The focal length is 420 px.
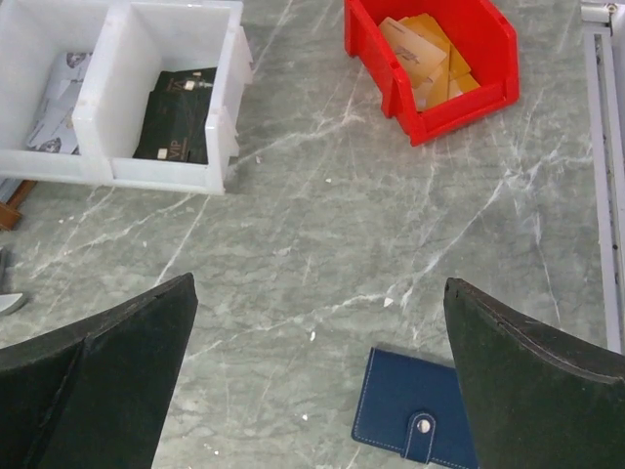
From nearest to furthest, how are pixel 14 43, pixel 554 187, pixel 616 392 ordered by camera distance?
pixel 616 392, pixel 554 187, pixel 14 43

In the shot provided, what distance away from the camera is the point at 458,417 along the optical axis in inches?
12.99

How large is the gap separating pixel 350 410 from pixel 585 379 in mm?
325

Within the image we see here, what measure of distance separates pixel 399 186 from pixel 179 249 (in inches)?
8.88

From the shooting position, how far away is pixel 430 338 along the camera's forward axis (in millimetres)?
373

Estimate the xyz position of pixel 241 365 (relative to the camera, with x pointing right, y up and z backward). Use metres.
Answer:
(-0.063, -0.117, -0.380)

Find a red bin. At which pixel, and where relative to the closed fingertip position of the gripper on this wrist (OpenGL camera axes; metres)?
(459, 112), offset (0.140, 0.135, -0.252)

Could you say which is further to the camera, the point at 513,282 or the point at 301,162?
the point at 301,162

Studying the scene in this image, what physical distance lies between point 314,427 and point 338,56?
384 mm

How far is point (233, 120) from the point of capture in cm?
44.2

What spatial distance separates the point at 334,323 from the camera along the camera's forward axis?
1.261 ft

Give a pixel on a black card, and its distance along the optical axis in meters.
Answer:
[174, 115], 0.452 meters

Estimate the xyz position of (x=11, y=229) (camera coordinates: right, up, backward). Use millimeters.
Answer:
(-300, 5, -434)

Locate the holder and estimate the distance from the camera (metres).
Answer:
(410, 410), 0.335 metres

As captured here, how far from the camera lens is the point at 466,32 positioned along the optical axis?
0.434 metres

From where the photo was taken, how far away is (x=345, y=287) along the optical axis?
0.393 meters

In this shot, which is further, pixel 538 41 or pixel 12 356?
pixel 538 41

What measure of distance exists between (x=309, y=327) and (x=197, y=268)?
0.398 feet

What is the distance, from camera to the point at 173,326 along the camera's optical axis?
130 millimetres

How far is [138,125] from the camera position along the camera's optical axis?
0.443 meters
